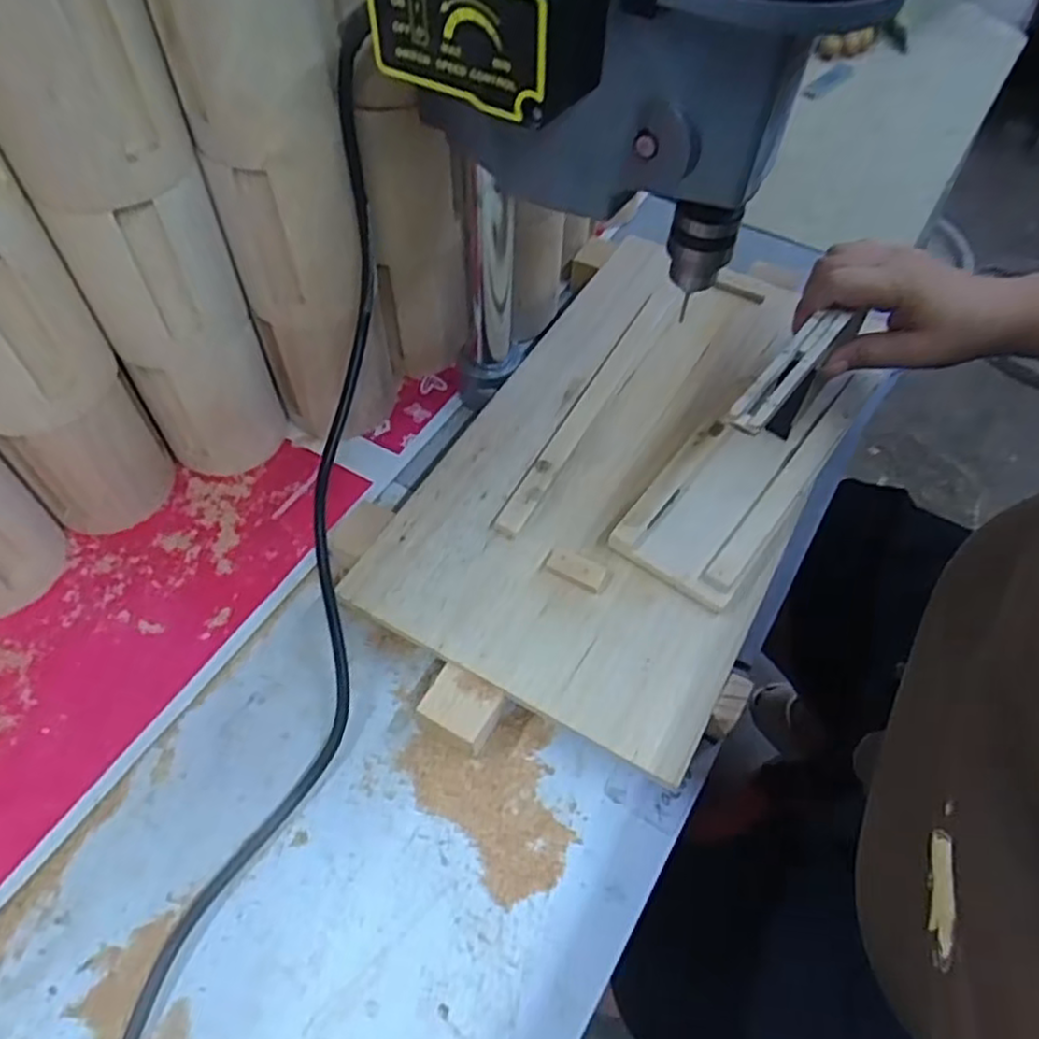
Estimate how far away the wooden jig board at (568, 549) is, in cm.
48.3
